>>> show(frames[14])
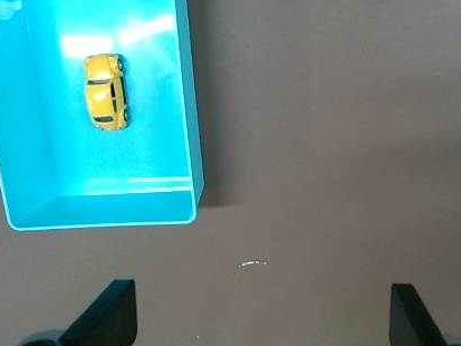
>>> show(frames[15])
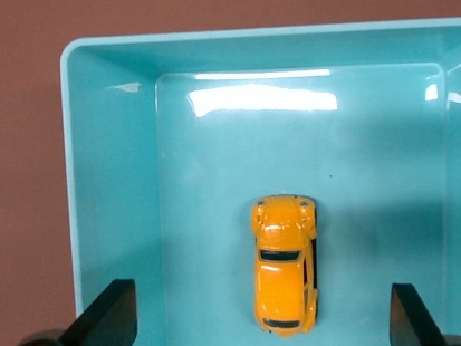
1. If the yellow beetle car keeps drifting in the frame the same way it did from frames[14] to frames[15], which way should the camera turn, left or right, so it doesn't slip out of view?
right
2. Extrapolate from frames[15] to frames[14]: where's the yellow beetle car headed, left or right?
left
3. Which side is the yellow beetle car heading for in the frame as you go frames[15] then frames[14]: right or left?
left
